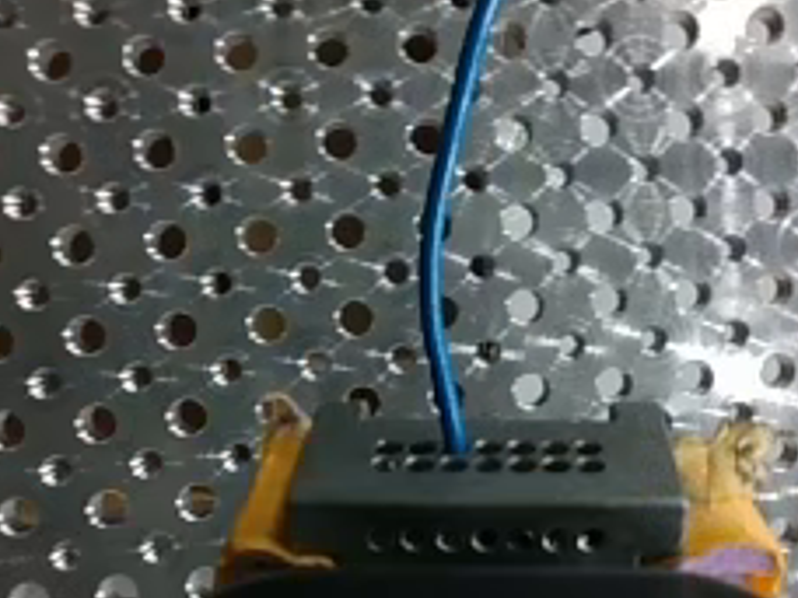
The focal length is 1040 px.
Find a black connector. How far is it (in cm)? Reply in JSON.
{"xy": [481, 473], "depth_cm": 11.3}
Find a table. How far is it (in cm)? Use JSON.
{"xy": [8, 232], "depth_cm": 23.3}
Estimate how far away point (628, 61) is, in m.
0.241
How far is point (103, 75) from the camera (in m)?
0.231
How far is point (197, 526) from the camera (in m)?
0.244
